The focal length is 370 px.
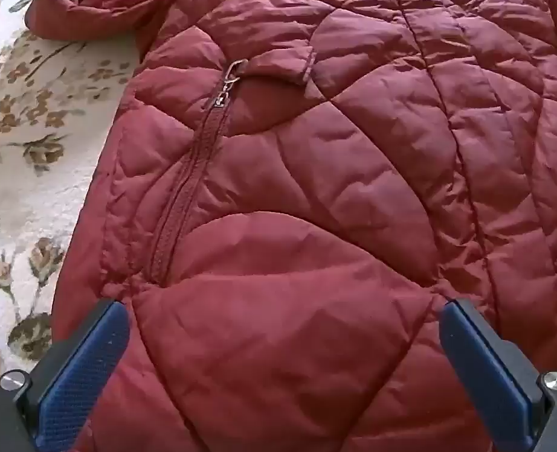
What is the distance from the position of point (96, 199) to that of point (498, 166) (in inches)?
9.60

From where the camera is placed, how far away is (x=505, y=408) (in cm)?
6.7

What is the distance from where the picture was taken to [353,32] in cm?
24.6

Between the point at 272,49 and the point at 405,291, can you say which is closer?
the point at 405,291

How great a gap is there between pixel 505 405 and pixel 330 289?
11.3cm

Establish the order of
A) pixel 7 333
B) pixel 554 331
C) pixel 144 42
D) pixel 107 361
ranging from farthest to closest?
pixel 144 42 > pixel 7 333 > pixel 554 331 > pixel 107 361

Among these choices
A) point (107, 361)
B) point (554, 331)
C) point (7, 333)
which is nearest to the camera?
point (107, 361)

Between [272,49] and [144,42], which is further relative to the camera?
[144,42]

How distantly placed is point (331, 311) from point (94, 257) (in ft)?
0.43

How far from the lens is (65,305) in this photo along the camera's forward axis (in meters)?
0.18

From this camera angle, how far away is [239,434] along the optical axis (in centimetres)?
15.3

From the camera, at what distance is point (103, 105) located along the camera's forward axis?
309 mm

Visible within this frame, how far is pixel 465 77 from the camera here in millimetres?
223

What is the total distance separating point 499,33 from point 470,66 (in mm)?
63

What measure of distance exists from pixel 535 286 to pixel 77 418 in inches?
8.11

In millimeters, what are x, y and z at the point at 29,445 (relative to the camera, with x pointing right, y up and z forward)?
(-45, -41, 48)

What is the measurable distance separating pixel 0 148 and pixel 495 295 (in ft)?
1.48

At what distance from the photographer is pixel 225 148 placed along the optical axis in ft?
0.74

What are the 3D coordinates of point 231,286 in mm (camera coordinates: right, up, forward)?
(-23, -30, 185)

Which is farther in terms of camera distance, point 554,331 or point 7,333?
point 7,333

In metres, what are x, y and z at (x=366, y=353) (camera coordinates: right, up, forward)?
(0.040, -0.059, 0.162)

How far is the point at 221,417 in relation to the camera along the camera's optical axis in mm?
156

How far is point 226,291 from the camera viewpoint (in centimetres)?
18.3
